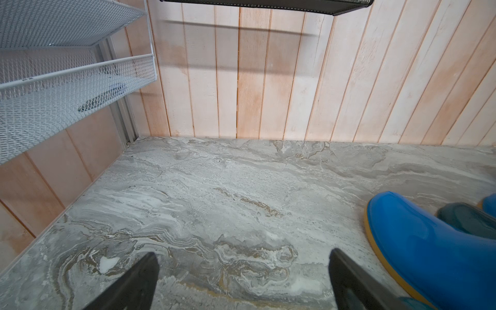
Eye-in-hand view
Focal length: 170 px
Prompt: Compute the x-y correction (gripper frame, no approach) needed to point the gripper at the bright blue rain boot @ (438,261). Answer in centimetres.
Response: Right: 20.0 cm, down: 7.9 cm.

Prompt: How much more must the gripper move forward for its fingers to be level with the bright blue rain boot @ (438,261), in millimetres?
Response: Approximately 52 mm.

